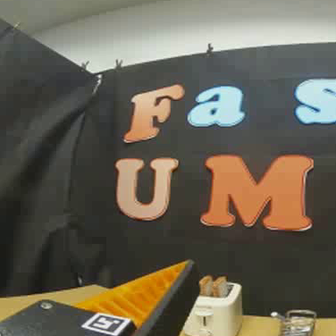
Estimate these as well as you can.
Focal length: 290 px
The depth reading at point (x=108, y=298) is 0.11 m.
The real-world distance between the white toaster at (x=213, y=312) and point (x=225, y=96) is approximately 0.87 m.
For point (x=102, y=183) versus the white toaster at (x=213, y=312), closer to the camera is the white toaster at (x=213, y=312).
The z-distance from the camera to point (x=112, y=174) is 1.31 m.
